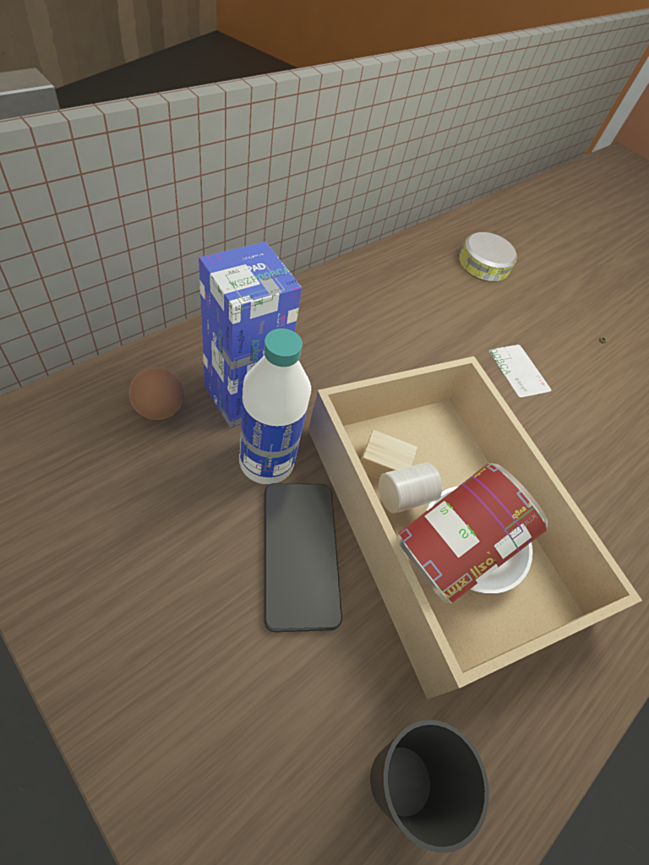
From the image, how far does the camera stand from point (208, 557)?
491mm

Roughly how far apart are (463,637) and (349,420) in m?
0.26

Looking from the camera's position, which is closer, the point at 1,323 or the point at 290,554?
the point at 290,554

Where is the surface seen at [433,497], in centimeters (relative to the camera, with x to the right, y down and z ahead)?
(11.0, 6.5, 50.9)

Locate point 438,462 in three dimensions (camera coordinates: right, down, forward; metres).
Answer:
(0.133, 0.035, 0.594)

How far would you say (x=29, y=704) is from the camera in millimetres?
1151

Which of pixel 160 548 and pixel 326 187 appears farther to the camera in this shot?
pixel 326 187

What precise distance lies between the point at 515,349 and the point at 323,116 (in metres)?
0.40

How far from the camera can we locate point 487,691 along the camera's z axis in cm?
46.6

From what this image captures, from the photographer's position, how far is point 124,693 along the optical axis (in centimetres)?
41.8

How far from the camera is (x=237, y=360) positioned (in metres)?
0.48

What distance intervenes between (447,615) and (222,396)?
32.2 cm

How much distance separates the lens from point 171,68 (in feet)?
9.57

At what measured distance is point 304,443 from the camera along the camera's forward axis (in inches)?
22.92

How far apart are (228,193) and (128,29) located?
300.8 cm

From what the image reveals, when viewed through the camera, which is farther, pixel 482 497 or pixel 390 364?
pixel 390 364

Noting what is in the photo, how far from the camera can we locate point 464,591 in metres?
0.42
